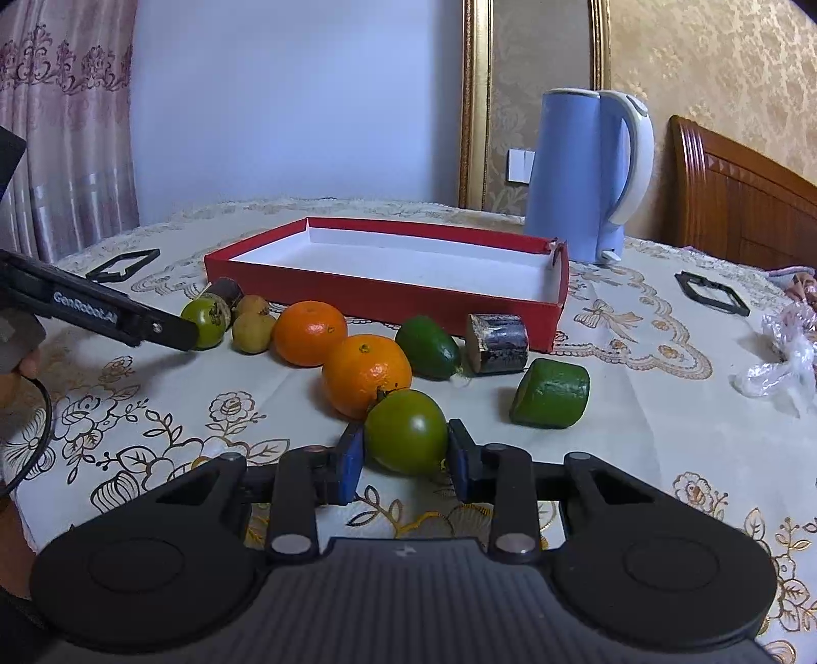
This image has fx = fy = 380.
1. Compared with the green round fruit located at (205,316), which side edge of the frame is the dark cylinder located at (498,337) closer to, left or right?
Right.
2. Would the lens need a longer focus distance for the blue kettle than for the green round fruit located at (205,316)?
Yes.
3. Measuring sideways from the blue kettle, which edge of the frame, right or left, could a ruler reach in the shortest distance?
Right.
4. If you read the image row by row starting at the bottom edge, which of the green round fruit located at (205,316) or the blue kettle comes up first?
The green round fruit.
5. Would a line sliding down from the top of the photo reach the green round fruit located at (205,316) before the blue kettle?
No.
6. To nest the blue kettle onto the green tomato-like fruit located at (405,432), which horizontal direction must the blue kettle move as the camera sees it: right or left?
Left.
